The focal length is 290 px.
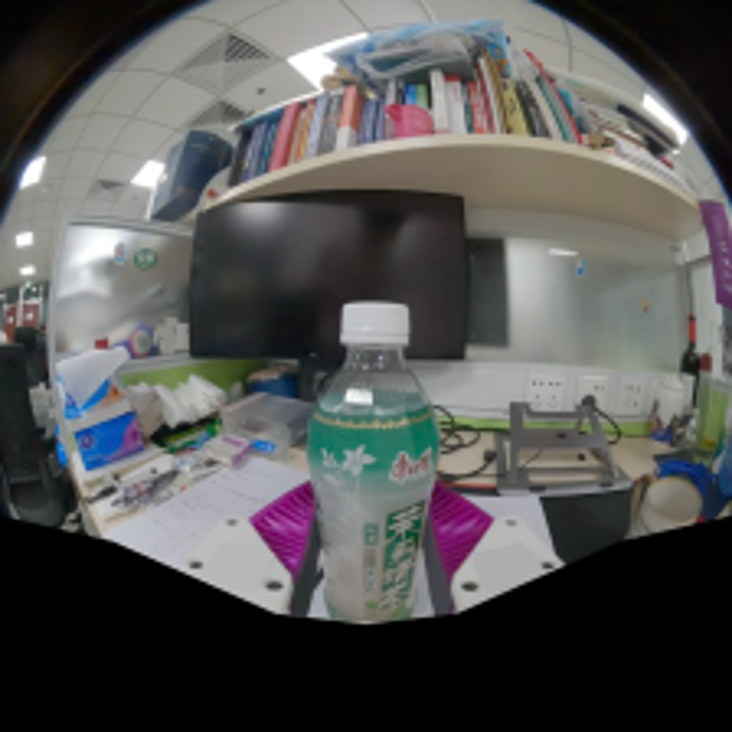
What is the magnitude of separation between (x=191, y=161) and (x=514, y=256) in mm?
775

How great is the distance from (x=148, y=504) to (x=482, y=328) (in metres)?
0.645

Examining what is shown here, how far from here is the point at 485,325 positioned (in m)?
0.548

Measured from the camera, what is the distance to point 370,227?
0.468 m

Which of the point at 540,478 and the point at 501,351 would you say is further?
the point at 501,351

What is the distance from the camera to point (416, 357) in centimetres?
50.3

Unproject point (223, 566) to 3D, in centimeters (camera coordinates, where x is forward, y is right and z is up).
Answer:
(6.4, -4.5, -6.4)

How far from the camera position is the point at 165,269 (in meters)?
0.444

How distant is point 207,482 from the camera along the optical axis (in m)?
0.316

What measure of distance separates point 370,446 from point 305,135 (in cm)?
62.3

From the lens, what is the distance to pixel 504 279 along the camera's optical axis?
1.700ft

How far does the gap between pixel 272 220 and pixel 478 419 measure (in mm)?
562

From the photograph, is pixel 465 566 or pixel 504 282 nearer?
pixel 465 566

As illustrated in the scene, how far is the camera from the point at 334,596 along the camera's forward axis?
0.120m

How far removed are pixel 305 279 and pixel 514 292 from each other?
0.411 metres

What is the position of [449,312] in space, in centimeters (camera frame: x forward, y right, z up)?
(48.4, 14.5, 9.3)

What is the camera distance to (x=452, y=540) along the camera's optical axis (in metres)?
0.089

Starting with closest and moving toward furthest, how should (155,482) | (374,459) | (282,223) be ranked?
(374,459) → (155,482) → (282,223)

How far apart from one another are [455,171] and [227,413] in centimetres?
57.0

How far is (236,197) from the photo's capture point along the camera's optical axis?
45.1 cm

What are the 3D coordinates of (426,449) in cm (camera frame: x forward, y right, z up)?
(10.2, 2.2, -3.1)

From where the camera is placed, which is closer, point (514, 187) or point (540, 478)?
point (540, 478)

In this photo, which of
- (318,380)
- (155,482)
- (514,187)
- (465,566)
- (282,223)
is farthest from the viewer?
(318,380)
